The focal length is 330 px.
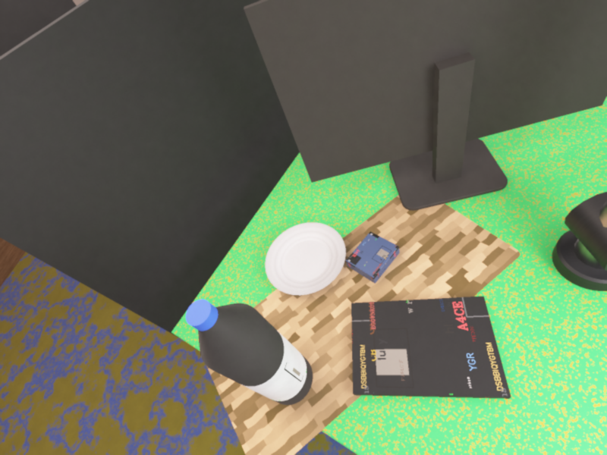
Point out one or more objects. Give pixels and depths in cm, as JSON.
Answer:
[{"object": "book", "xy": [426, 349], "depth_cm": 54.6}, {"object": "box", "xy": [372, 256], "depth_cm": 66.0}, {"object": "bottle", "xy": [250, 351], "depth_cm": 39.0}, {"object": "plate", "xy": [305, 258], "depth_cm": 73.0}]

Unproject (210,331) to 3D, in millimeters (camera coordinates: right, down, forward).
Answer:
(-102, 114, 363)

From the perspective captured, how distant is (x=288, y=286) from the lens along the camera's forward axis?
0.691 m

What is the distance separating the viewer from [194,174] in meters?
0.872

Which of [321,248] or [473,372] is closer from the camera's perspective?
[473,372]

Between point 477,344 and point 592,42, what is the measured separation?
0.529m

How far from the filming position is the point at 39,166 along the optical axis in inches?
23.06

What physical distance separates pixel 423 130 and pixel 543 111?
230 mm

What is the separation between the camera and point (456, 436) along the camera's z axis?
0.481m

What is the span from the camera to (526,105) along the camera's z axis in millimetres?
629

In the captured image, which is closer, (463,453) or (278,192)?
(463,453)

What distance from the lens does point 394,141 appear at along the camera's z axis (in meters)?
0.673

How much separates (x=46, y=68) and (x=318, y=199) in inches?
22.80

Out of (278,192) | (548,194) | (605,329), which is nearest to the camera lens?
(605,329)

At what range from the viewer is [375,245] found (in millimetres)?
674

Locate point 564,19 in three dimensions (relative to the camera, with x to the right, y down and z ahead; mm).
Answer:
(403, -322, 512)

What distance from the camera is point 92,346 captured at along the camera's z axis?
1.719 meters

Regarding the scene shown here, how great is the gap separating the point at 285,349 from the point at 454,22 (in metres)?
0.552
